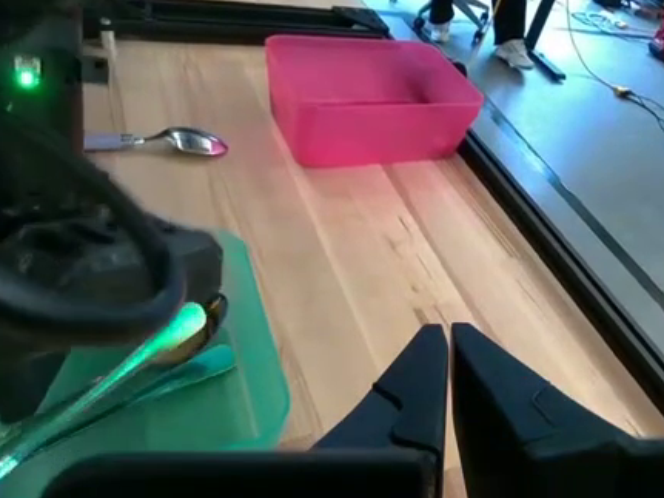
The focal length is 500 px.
the spot at pixel 442,185 or the spot at pixel 207,210 nearer to camera
A: the spot at pixel 207,210 B: the spot at pixel 442,185
A
Work out how far the spot at pixel 442,185 is from the spot at pixel 626,14.
A: 3028 mm B: 7065 mm C: 1982 mm D: 4625 mm
D
Say which is more distant from the camera: the spot at pixel 219,424 or the spot at pixel 179,90.
A: the spot at pixel 219,424 B: the spot at pixel 179,90
B
Give an estimate of the distance between the spot at pixel 239,272 and the spot at pixel 207,210.
A: 95 mm B: 23 mm C: 47 mm
A
is the camera less than 5000 mm away from the spot at pixel 552,182
A: Yes B: No
A
Judging by depth only, is the spot at pixel 239,272 nearer to the viewer than the spot at pixel 626,14?
A: No B: Yes
B
Measure the spot at pixel 179,90 to the spot at pixel 219,424, straight line.
A: 214 mm B: 348 mm
B
